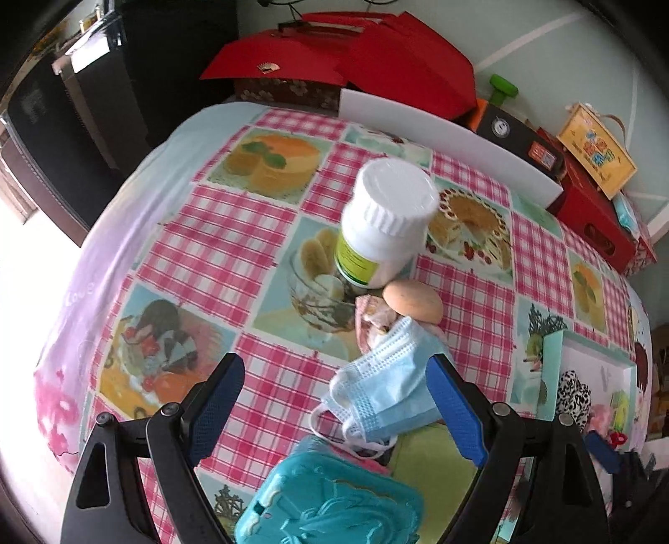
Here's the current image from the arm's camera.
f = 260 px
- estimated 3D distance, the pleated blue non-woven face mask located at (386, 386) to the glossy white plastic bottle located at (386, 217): 4 inches
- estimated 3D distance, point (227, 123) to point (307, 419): 15 inches
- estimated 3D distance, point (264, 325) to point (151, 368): 4 inches
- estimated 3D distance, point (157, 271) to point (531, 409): 15 inches
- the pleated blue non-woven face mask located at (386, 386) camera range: 6 inches
